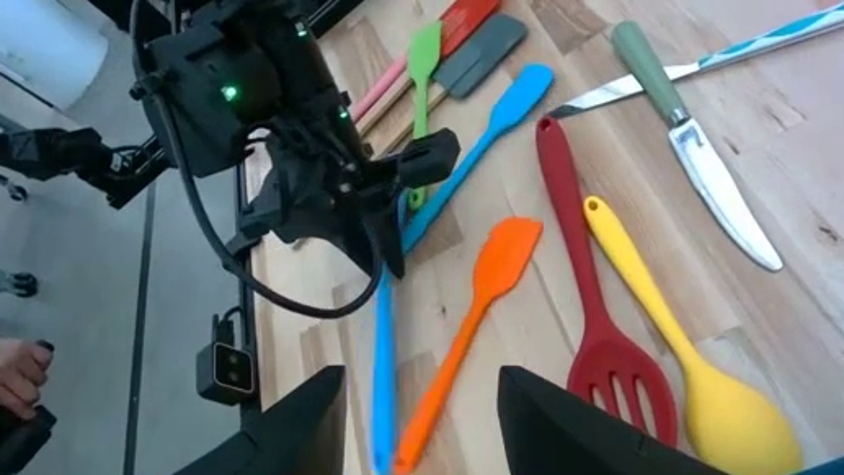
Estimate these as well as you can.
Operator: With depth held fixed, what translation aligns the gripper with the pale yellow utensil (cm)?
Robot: right: 17.4 cm, down: 10.2 cm
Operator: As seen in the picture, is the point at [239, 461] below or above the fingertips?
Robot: below
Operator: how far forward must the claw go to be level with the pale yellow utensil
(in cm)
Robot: 12.6 cm
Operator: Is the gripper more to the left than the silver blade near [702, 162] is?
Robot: yes
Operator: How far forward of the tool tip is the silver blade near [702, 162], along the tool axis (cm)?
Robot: 24.4 cm
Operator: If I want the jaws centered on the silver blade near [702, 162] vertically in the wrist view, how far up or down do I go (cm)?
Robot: up: 1.8 cm
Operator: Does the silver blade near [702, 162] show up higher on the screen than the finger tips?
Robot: yes
